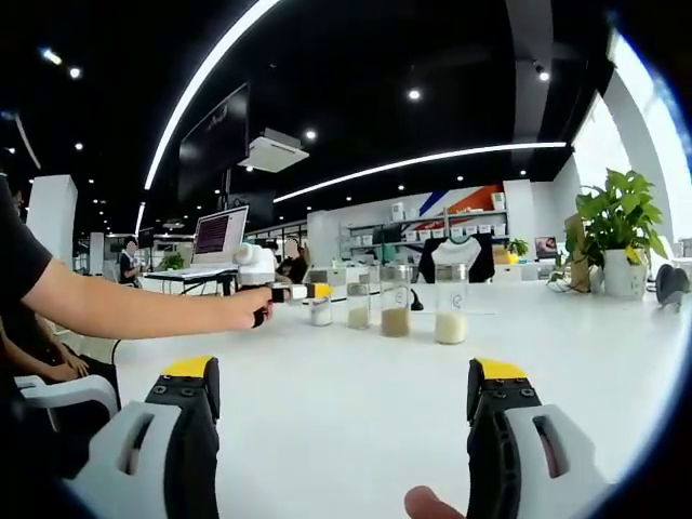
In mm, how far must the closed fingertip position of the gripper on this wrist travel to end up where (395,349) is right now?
206

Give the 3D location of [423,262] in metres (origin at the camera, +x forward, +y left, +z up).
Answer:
(1.284, -0.464, -0.016)

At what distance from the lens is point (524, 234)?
3630 millimetres

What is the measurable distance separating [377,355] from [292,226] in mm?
5800

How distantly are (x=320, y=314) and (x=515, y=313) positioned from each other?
16.95 inches

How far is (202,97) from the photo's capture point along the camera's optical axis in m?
1.951

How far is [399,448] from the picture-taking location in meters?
0.115

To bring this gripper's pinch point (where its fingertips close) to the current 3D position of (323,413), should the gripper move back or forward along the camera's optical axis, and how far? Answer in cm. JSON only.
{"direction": "forward", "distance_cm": 3.8}

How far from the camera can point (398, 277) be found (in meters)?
0.366

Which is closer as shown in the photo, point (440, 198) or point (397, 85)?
point (397, 85)

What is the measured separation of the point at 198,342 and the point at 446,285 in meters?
0.420

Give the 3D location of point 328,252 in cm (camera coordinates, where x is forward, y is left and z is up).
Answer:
(586.5, 40.6, 17.8)

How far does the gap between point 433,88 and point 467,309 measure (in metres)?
2.920

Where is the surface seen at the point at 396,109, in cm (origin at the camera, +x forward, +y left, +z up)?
(267.7, -74.1, 212.3)

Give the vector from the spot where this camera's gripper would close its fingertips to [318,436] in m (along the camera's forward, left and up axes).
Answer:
(0.007, 0.031, -0.079)

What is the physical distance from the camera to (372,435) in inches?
5.26

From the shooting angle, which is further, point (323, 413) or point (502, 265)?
point (502, 265)

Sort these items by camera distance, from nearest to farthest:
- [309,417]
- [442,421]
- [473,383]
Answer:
[473,383], [442,421], [309,417]

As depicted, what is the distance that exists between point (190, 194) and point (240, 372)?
0.955 metres

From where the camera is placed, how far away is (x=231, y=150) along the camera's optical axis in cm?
66.7

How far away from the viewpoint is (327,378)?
23.3cm

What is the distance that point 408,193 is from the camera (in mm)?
5435

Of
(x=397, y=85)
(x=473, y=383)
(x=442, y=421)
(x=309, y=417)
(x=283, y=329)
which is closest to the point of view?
(x=473, y=383)

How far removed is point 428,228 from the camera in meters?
5.017

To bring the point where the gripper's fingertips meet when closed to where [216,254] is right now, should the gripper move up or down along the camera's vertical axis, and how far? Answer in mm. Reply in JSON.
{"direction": "up", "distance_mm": 74}

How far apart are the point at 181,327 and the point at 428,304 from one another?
0.587 metres

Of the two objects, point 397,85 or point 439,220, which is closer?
point 397,85
